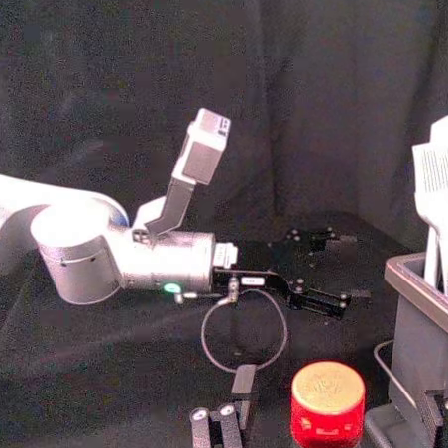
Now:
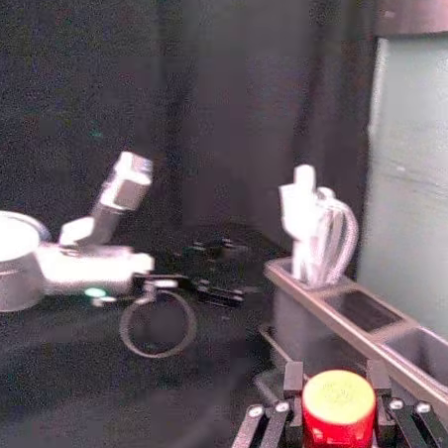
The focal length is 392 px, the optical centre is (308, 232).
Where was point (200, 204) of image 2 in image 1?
[302, 190]
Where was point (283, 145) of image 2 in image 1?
[397, 120]
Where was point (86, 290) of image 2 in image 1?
[164, 285]
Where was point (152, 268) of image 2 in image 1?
[235, 261]
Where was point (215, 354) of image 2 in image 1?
hidden
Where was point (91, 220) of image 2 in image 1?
[164, 199]
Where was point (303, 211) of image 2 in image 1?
[445, 184]
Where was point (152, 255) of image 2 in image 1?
[236, 245]
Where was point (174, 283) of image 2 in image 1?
[263, 282]
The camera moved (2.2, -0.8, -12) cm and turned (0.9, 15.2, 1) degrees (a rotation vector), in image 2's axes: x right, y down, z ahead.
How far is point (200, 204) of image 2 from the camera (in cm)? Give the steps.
Same point in image 1: (302, 190)
Lens distortion: small
Without the rotation = (302, 190) rotated by (-0.9, -15.2, -1) degrees = (194, 196)
Parallax in y = 196 - 204 = -8 px, too small to triangulate
Depth by eye ≈ 91.4 cm
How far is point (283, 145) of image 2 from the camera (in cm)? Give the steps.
Same point in image 1: (397, 120)
Lens distortion: small
Without the rotation = (397, 120) rotated by (-0.9, -15.2, -1) degrees = (290, 129)
Parallax in y = 129 - 145 = -16 px
Pixels from centre = 129 - 232 = -103 px
Depth = (focal length * move down - pixels from centre * move ahead) / parallax = (392 * (-0.8) - (-103) * (-12)) / (-16) = (-313.6 - 1236) / (-16) = -1549.6 / (-16) = 96.8 cm
